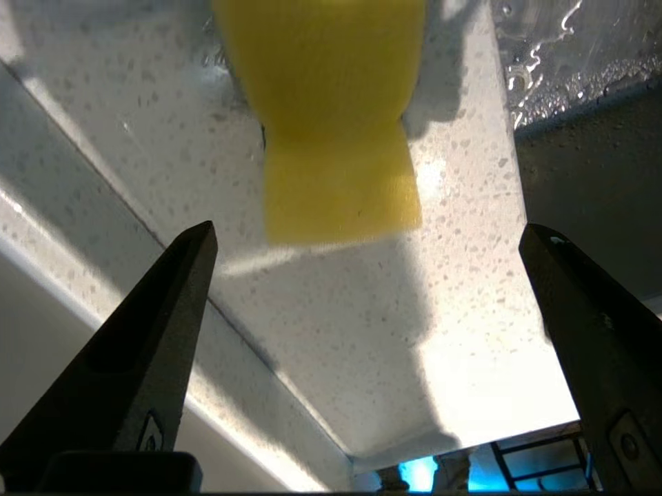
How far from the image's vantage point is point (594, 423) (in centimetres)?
9.1

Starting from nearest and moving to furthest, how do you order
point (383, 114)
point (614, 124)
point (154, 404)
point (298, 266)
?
point (154, 404)
point (383, 114)
point (298, 266)
point (614, 124)

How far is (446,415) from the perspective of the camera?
12.20 inches

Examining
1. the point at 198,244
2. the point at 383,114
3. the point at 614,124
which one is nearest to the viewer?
the point at 198,244

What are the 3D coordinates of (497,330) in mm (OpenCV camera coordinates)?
(94, 47, 252)

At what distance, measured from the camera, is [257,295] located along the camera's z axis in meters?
0.223

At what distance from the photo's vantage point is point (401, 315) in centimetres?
23.9

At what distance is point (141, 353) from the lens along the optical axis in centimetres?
8.2

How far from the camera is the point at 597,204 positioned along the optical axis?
336 mm

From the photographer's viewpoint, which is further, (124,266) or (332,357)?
(332,357)

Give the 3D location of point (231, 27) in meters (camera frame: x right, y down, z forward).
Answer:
(-0.028, -0.062, 0.128)

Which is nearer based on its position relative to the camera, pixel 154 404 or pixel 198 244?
pixel 154 404

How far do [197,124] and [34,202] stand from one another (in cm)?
5.9

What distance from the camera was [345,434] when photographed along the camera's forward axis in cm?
31.7

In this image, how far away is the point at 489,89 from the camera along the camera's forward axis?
161 mm

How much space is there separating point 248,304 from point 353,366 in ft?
0.261

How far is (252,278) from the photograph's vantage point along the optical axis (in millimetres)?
216

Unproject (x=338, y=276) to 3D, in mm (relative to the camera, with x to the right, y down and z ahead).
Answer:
(4, 14, 218)

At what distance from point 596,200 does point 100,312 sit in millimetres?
341

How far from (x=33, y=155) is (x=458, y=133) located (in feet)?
0.487

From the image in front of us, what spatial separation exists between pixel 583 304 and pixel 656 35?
394mm

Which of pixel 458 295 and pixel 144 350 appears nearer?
pixel 144 350

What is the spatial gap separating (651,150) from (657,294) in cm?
14.7
